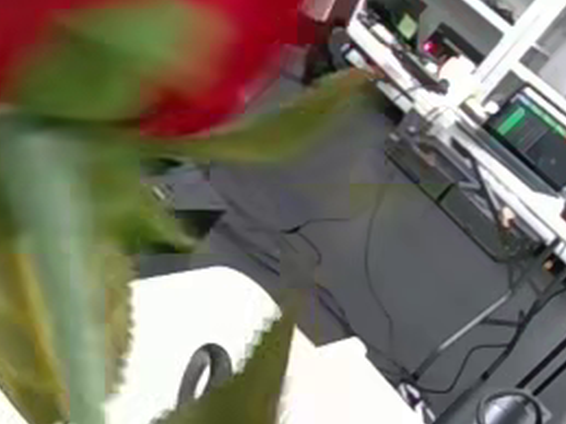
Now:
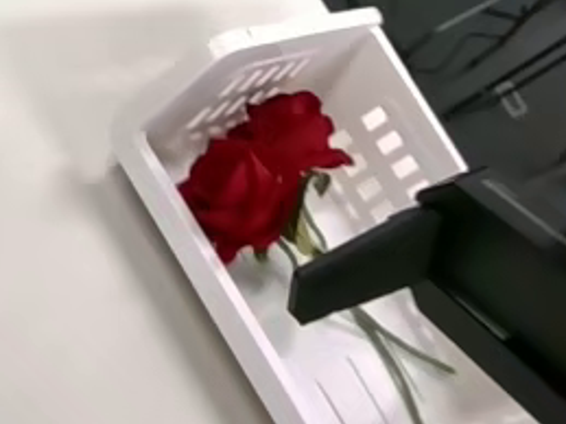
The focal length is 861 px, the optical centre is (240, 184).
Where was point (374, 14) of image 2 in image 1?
[354, 345]
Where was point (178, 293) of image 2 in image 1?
out of view
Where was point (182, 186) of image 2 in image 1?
out of view
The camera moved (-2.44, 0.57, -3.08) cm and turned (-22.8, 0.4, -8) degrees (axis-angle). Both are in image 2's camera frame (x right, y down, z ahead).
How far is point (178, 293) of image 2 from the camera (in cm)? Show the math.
Match in image 1: out of view, so can't triangulate
Depth ≈ 58.7 cm
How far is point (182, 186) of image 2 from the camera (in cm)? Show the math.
Match in image 1: out of view, so can't triangulate
Depth ≈ 59.3 cm
